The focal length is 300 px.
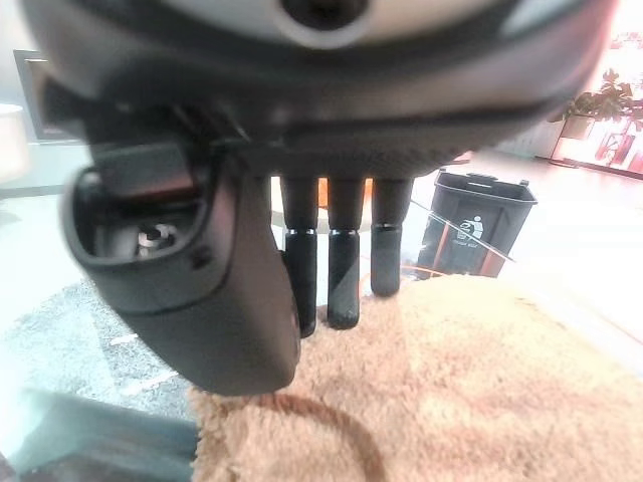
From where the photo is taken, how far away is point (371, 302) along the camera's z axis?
0.146m

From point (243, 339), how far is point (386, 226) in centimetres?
8.4

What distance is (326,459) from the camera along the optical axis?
0.090m

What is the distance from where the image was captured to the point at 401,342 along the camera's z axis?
12.6cm

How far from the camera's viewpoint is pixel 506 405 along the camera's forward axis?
107mm

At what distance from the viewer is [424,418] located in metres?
0.098

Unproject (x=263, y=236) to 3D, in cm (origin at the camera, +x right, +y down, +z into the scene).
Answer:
(-1.2, -0.3, 6.7)

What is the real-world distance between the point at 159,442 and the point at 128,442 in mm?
13

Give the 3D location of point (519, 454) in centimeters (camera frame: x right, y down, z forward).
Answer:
(6.3, 6.3, 9.3)

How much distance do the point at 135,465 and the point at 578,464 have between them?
0.154 meters

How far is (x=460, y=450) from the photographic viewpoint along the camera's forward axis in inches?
3.61

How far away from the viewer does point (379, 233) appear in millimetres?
134

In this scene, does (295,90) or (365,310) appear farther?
(365,310)

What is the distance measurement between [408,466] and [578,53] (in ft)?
0.335

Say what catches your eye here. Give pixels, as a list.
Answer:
- dark bin (472, 227)

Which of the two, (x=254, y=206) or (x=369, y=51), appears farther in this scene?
(x=254, y=206)

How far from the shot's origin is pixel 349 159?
6.3 centimetres

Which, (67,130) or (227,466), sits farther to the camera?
(227,466)
